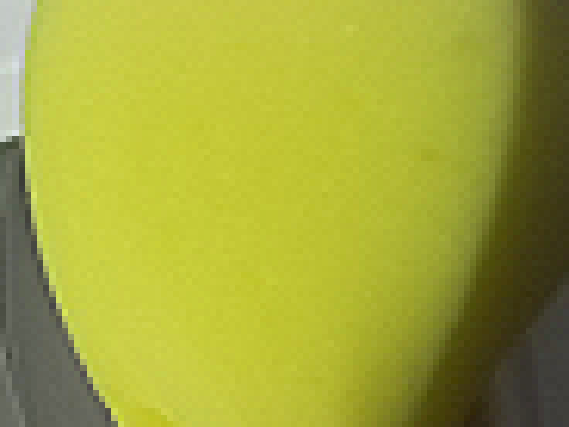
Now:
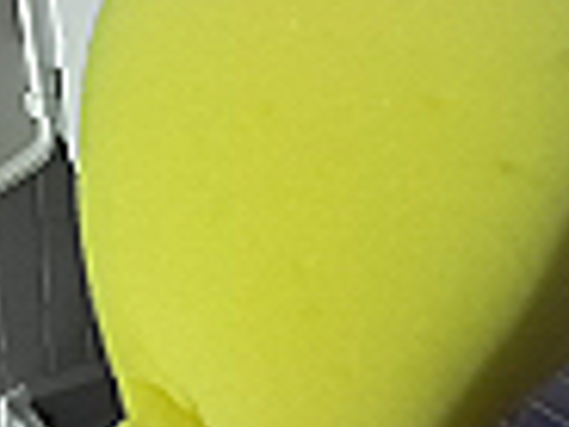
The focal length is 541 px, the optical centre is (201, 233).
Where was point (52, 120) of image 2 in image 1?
out of view
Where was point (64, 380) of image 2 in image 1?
out of view
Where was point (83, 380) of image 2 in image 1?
out of view
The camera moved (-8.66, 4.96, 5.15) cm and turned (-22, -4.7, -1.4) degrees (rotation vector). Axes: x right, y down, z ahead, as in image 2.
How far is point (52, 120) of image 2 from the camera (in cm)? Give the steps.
Match in image 1: out of view, so can't triangulate
Estimated depth ≈ 43.0 cm
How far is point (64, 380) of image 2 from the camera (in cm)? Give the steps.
Match in image 1: out of view, so can't triangulate
Estimated depth ≈ 100.2 cm
